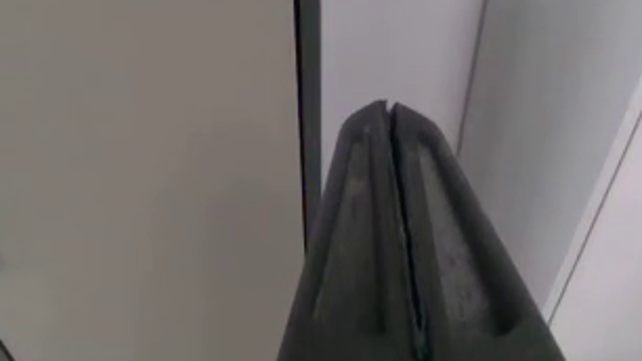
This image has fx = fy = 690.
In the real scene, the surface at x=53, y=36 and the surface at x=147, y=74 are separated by 2.1 in, point to point.
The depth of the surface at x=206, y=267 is 20.8 in.
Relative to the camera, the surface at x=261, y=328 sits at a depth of 23.3 in.
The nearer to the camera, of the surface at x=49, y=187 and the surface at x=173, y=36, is the surface at x=173, y=36.
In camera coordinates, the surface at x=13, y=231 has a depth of 19.1 in.
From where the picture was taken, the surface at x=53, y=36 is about 14.7 in away.
